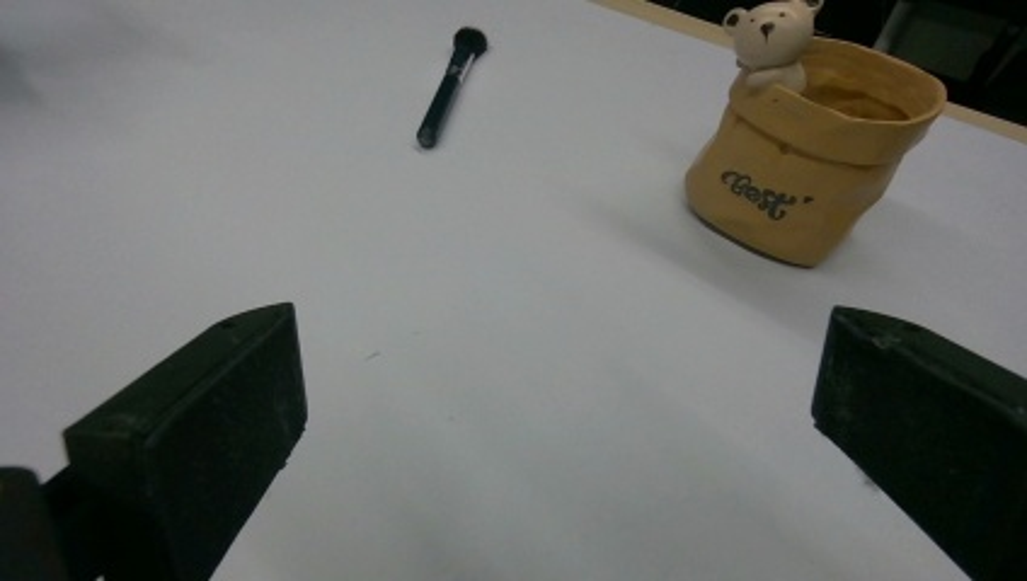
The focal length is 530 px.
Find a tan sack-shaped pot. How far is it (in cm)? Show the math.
Position in the image: (805, 151)
Endpoints: (731, 90), (883, 193)
Span in pixels = √((883 − 731)² + (193 − 90)²) = 184 px
Actual span ≈ 7.7 cm
Distance from the camera = focal length × actual span / span in pixels = 530 × 7.7 / 184 = 22.2 cm
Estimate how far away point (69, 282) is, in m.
0.23
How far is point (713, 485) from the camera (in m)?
0.18
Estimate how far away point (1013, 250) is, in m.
0.26
